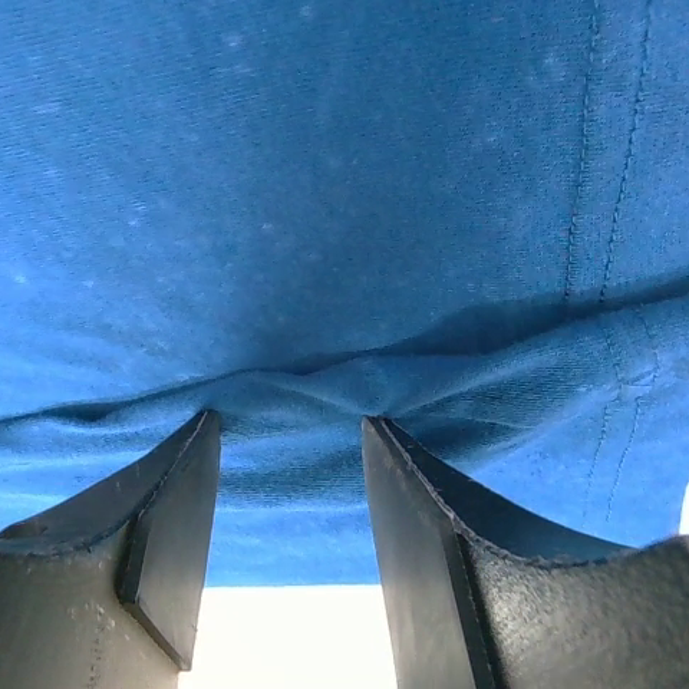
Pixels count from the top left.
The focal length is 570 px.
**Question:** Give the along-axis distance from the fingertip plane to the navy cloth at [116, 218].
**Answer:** 0.6 centimeters.

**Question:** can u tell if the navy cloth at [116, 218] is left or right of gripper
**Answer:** Left.

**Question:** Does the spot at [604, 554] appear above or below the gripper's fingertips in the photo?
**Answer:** Below.

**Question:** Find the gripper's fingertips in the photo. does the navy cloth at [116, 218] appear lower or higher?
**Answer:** Higher.

